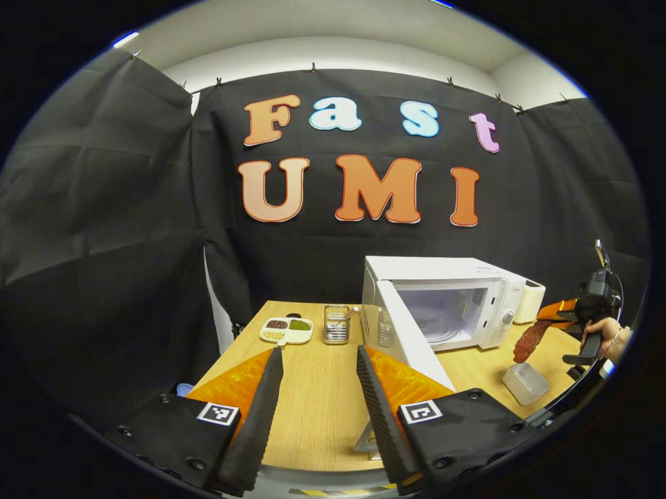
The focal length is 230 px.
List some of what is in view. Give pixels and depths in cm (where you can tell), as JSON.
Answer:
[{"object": "wooden table", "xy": [315, 402], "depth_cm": 33.7}, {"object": "metal holder", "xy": [336, 324], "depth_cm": 60.2}, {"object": "white dish", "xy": [526, 383]}, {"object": "white microwave", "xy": [440, 301], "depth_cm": 66.2}]

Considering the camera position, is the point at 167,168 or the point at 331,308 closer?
the point at 331,308

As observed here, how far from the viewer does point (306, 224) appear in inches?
36.38

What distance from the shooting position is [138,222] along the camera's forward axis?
0.62 metres

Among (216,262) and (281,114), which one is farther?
(216,262)

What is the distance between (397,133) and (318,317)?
92.7cm

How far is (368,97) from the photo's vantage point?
0.82 meters

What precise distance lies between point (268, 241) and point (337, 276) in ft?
1.17

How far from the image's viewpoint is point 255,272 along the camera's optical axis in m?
1.04

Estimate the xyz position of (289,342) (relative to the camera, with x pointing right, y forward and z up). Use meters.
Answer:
(-0.115, 0.551, -0.288)

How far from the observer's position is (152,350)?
1.878 ft

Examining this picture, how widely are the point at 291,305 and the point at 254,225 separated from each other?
44.4 centimetres

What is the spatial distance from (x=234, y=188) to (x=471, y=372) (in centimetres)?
119.1

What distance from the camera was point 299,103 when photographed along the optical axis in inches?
33.10

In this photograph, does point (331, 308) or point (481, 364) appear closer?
point (481, 364)

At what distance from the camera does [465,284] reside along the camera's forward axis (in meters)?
0.45

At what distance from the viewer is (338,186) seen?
87.5 cm

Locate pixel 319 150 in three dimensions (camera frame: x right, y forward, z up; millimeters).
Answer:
(-50, 859, 482)
